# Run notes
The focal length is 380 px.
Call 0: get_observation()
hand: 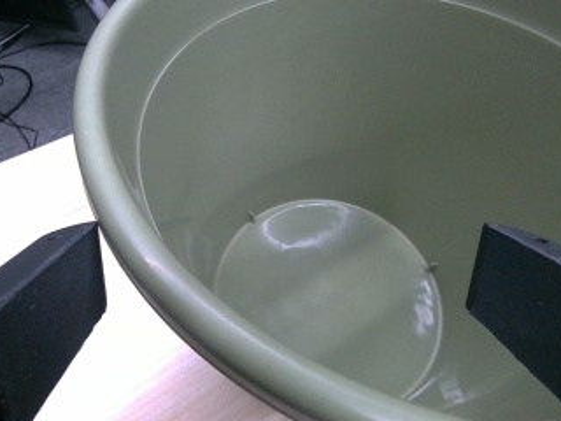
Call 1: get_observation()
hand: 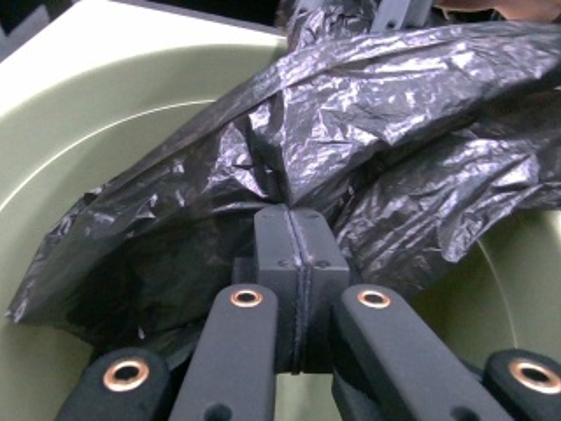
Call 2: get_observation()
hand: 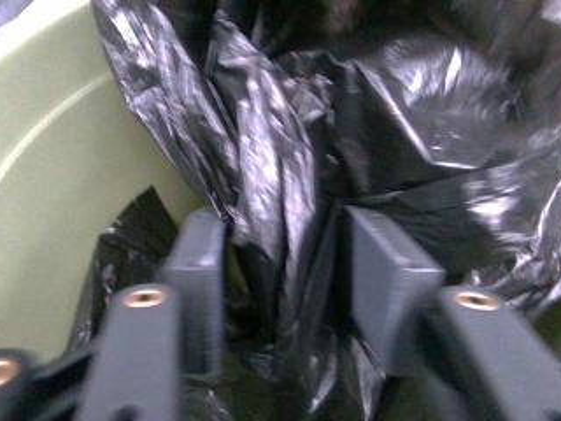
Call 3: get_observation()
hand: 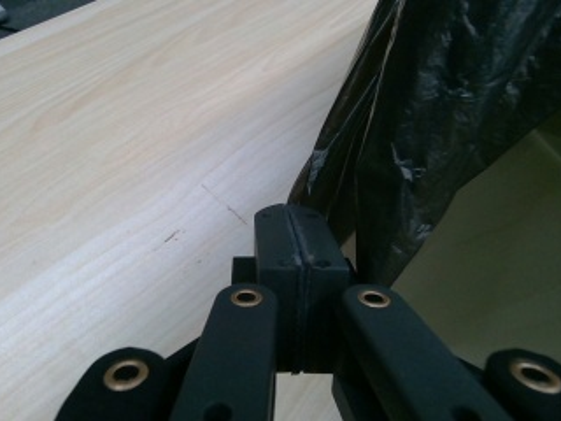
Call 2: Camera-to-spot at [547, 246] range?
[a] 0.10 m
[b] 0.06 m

a

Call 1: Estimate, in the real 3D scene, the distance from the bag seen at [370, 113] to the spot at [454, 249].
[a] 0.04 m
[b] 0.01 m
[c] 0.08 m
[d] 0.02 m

a

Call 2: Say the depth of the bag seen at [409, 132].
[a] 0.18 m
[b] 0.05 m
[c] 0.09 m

c

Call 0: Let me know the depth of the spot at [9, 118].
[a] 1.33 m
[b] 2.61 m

a

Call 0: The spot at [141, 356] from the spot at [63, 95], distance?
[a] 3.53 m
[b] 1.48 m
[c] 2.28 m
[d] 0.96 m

b

